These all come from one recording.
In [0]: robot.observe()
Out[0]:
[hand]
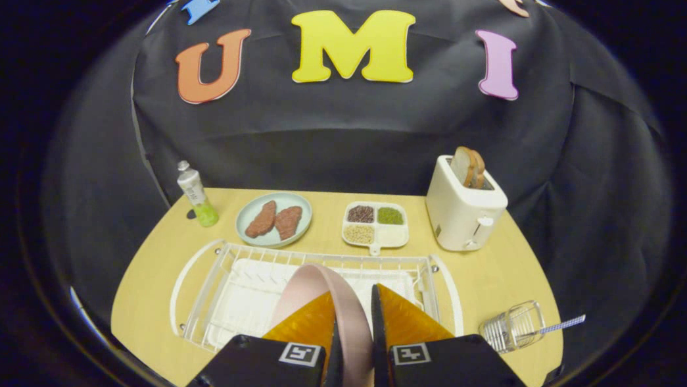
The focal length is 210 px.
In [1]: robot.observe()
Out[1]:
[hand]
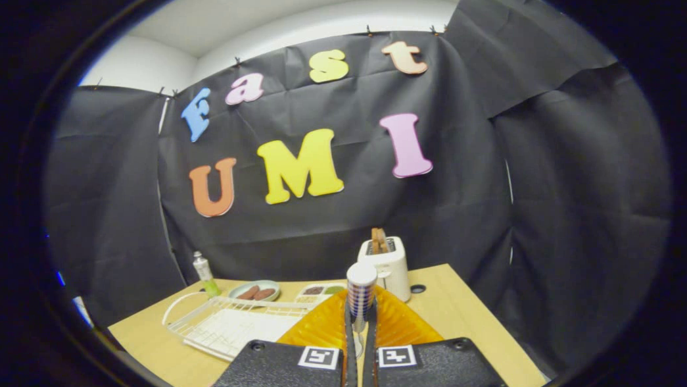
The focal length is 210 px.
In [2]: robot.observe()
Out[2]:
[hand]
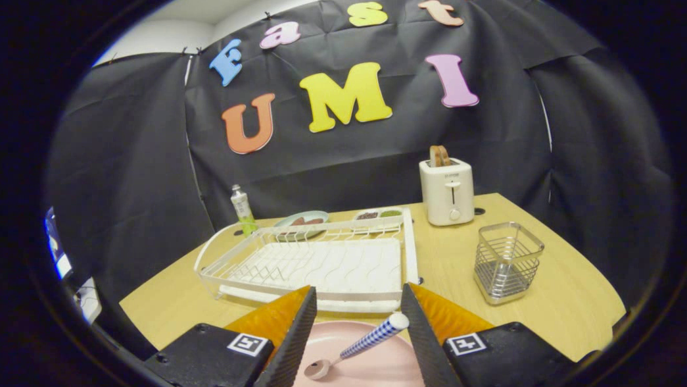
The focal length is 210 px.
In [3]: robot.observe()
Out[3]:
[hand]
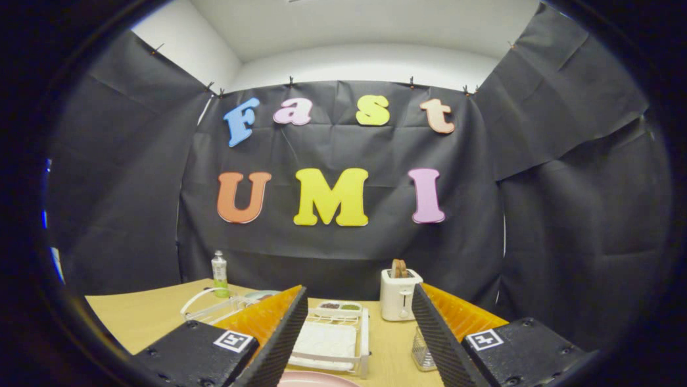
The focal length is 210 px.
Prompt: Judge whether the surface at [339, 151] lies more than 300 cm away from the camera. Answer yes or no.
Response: No

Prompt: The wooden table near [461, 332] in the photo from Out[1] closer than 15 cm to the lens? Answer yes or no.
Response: No

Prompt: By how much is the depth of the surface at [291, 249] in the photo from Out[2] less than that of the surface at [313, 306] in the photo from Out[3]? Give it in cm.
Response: 16.8 cm

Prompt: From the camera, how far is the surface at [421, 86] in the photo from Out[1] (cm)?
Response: 79.7 cm

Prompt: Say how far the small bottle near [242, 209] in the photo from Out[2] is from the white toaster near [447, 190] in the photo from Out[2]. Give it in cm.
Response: 61.5 cm

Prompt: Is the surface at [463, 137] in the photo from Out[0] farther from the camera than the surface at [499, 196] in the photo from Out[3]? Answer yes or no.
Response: No

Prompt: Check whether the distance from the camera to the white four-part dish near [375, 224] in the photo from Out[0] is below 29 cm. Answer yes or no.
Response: No

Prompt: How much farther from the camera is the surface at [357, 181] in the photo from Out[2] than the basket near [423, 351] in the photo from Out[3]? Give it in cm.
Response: 57.4 cm

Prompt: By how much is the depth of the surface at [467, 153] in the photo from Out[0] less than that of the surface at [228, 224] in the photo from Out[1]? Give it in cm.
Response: 47.7 cm

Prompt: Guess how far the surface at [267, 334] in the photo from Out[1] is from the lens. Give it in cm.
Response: 36.9 cm

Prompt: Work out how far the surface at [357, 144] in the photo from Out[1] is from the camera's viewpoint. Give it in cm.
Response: 84.0 cm

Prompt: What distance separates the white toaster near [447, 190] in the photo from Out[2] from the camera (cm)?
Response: 45.3 cm

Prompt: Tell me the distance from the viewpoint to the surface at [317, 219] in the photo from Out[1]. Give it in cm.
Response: 84.0 cm

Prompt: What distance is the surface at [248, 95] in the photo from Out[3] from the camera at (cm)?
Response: 115.3 cm

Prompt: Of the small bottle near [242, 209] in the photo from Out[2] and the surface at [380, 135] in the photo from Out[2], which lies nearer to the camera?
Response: The small bottle near [242, 209] in the photo from Out[2]

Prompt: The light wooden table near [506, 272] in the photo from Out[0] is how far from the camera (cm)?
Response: 34.7 cm

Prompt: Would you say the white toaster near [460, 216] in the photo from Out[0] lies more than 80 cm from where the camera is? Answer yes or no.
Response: No

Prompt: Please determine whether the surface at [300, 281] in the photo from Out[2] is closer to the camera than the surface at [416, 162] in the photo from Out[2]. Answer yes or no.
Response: Yes

